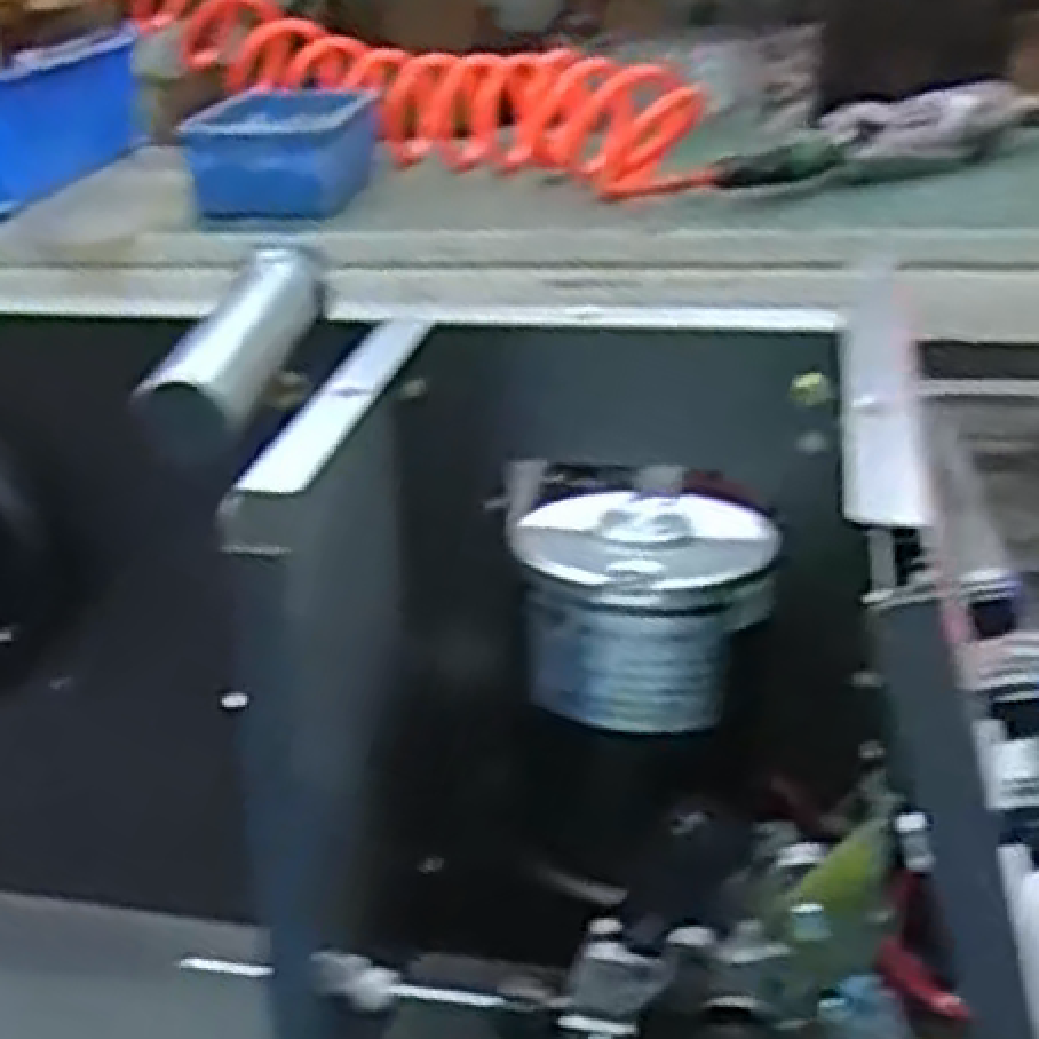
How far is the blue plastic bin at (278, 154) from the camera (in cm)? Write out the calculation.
Edges: (177, 138), (378, 138)
Real size ≈ 12.0 cm
Size in the image = 378 − 177 = 201 px
Focal length ≈ 1470 px
Depth = focal length × real size / size in the image = 1470 × 12.0 / 201 = 87.8 cm
